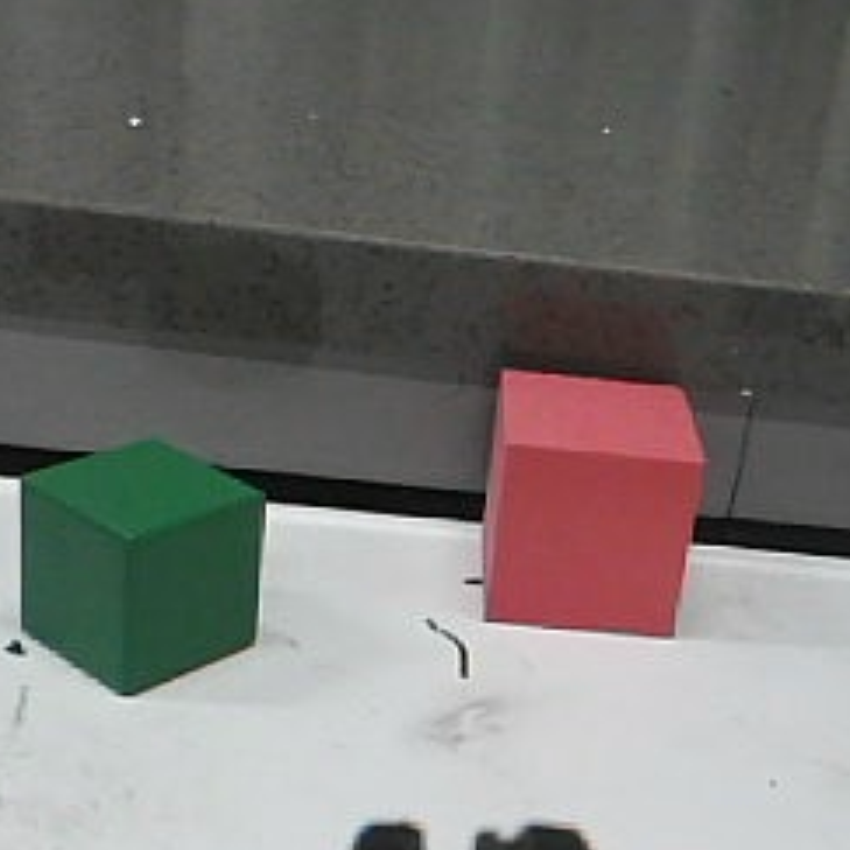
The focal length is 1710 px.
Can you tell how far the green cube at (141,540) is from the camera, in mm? Around 445 millimeters.
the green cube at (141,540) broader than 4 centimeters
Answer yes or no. Yes.
